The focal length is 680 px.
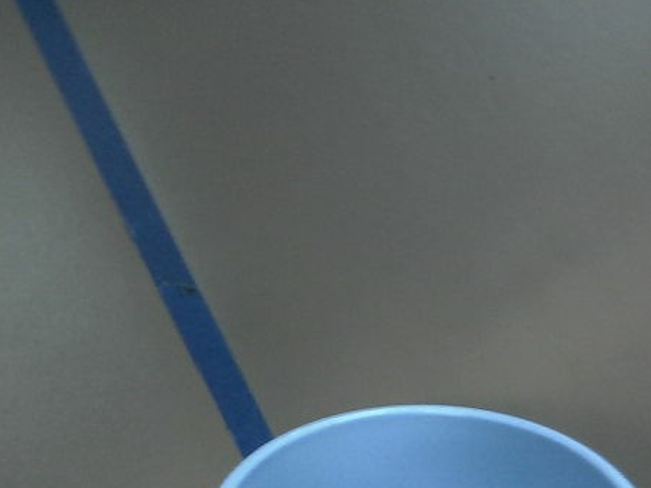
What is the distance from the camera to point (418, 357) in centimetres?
18.8

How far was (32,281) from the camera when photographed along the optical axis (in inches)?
7.33

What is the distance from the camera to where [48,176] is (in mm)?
189

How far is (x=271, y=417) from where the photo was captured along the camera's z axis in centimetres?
18.5

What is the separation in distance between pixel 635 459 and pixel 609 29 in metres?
0.13

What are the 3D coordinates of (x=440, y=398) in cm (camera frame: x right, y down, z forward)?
(3.2, 4.3, 18.7)

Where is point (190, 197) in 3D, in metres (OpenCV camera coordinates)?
(-0.037, -0.013, 0.190)

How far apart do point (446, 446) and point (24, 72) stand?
150mm

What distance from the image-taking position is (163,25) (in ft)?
0.64

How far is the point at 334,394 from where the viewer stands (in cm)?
18.6

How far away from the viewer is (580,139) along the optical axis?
0.20 meters

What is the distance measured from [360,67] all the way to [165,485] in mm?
128

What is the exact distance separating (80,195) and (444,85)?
106 mm

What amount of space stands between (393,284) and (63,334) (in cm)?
9.1

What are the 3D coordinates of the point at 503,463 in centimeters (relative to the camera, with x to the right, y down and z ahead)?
(4.2, 5.2, 15.7)

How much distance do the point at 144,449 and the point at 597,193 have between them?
14.7cm

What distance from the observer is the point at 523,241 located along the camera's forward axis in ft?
0.63

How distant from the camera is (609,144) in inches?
7.72
